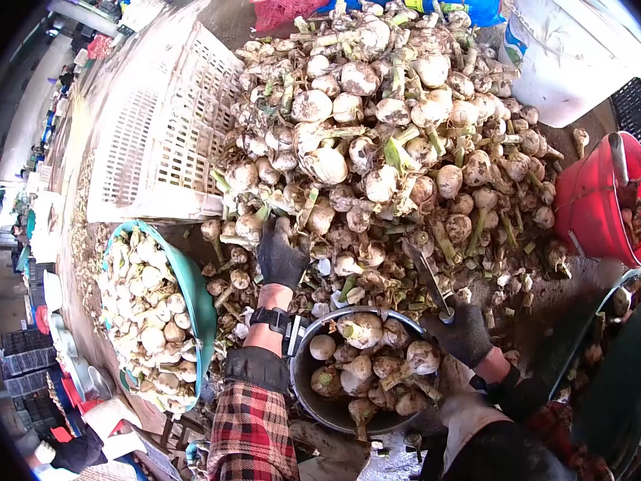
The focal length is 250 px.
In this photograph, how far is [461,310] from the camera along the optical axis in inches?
11.81

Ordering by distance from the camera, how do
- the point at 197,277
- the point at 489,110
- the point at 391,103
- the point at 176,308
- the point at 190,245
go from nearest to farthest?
the point at 391,103, the point at 489,110, the point at 176,308, the point at 197,277, the point at 190,245

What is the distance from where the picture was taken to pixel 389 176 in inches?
12.89

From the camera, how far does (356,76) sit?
0.966ft

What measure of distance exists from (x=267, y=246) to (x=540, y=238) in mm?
568

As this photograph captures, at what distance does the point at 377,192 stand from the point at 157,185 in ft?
1.299

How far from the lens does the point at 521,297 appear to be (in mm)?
389

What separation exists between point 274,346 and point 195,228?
0.489 meters

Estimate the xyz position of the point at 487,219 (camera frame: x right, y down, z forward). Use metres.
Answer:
(0.299, -0.041, 0.370)

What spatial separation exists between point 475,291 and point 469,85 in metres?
0.406

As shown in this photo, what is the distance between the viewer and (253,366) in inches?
10.42

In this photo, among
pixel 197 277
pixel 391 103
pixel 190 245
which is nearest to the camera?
pixel 391 103

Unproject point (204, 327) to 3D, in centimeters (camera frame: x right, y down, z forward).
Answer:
(-26.9, 19.6, 49.6)

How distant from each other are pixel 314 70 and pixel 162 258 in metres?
0.493

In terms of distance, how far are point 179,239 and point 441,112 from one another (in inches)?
28.79

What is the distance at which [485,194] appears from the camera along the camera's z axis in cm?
34.4

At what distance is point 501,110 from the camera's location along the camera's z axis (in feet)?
1.120

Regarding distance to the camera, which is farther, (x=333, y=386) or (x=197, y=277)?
(x=197, y=277)

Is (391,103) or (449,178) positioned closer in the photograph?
(391,103)

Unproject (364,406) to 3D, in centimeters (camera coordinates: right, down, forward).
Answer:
(7.8, 31.1, 38.0)

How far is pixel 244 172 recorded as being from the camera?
400 mm

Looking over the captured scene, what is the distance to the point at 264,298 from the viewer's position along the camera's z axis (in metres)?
0.354

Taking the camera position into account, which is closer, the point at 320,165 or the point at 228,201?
the point at 320,165
